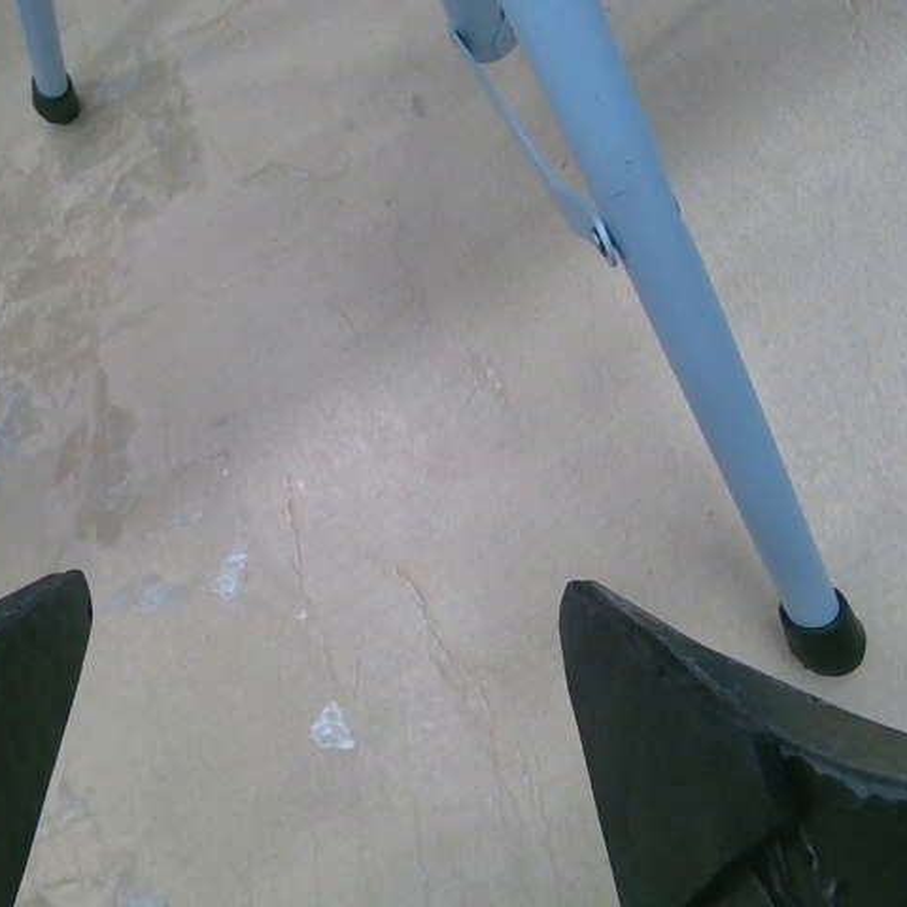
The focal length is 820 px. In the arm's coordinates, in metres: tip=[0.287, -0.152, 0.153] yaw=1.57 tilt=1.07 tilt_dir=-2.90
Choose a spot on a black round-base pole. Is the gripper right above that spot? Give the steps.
Black round-base pole: pixel (828, 647)
Spot straight below the gripper: (507, 600)
Gap right in the picture ≈ 0.094 m
Gap up in the picture ≈ -0.013 m
Picture right, in the arm's axes = (cos(yaw), sin(yaw)) = (cos(1.57), sin(1.57)) = (0.001, 1.000)
Picture up, in the arm's axes = (-sin(yaw), cos(yaw)) = (-1.000, 0.001)
Move = gap right × picture right + gap up × picture up = 0.094 × (0.001, 1.000) + (-0.013) × (-1.000, 0.001) = (0.013, 0.094) m
Goal = tip + move = (0.287, -0.152) + (0.013, 0.094) = (0.300, -0.058) m
Length of the move = √(0.013² + 0.094²) = 0.095 m
Lined up (within 0.02 m)? 0.095 ≥ 0.02, so no
